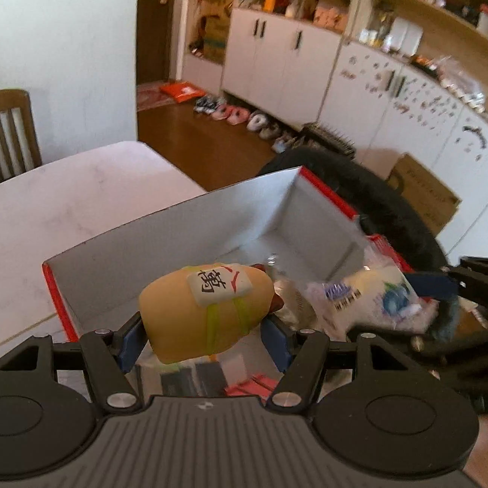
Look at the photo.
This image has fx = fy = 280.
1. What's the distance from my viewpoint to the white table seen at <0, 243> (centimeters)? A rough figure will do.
31 centimeters.
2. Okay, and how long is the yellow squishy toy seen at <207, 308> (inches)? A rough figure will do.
2 inches.
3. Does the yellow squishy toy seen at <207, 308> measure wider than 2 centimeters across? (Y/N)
Y.
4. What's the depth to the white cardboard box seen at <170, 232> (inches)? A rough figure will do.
10 inches.
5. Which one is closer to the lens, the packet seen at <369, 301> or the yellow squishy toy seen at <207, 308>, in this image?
The yellow squishy toy.
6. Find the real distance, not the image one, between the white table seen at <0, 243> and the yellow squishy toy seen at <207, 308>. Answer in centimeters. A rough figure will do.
35 centimeters.
